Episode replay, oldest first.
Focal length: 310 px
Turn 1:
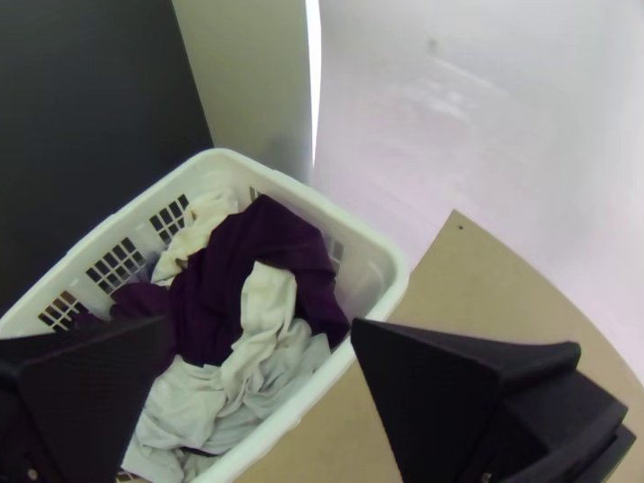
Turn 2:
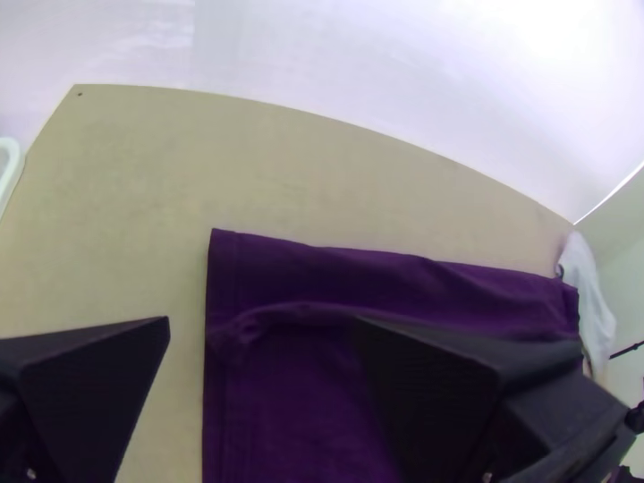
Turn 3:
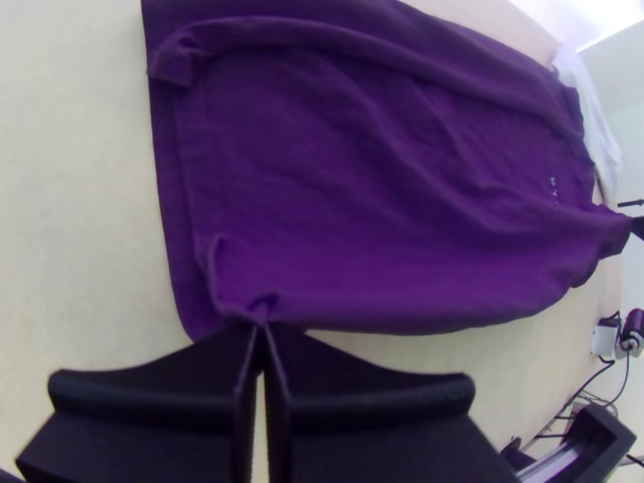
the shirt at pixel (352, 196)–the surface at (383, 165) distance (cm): 3
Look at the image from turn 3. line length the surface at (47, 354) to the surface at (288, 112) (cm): 23
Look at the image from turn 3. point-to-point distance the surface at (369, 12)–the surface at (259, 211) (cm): 19
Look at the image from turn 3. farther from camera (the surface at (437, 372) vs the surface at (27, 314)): surface at (437, 372)
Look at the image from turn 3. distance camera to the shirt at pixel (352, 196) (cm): 21
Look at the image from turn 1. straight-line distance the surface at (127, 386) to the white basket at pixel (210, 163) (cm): 50
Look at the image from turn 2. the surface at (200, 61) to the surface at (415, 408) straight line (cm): 54
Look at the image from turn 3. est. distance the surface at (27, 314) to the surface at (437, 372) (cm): 32
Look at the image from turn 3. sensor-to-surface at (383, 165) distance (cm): 21
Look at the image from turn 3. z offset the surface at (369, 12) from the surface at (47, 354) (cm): 7
